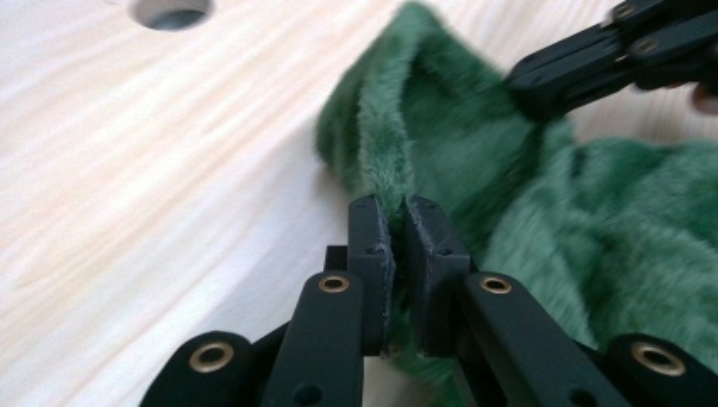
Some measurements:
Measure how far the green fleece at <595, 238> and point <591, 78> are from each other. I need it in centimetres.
They're about 6.3 cm apart.
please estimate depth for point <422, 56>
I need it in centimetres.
The camera is 15.0 cm from point <422, 56>.
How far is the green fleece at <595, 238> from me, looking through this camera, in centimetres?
The green fleece at <595, 238> sits about 14.6 cm away.
